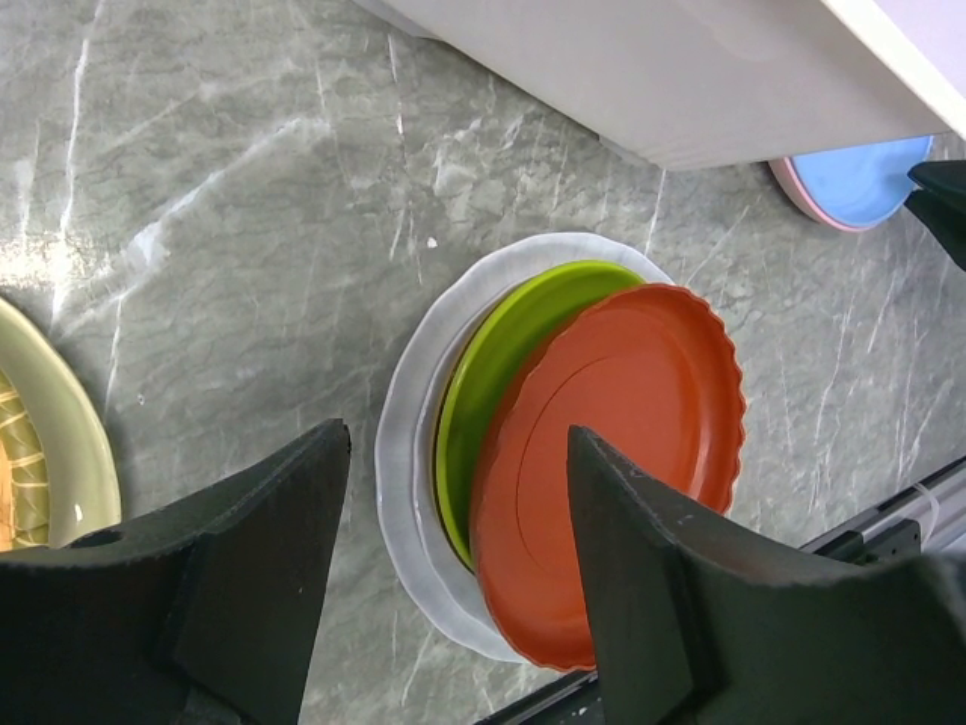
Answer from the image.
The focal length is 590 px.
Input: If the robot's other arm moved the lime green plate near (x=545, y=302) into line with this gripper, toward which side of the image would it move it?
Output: Left.
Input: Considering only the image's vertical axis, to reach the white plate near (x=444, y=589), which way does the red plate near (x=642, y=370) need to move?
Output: Down.
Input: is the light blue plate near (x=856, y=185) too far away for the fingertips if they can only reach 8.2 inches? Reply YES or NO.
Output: YES.
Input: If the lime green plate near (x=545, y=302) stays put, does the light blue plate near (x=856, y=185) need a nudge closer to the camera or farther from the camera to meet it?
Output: Closer.
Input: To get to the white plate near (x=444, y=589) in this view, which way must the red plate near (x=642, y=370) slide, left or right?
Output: Left.
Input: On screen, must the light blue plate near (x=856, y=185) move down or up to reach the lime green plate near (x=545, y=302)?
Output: Down.
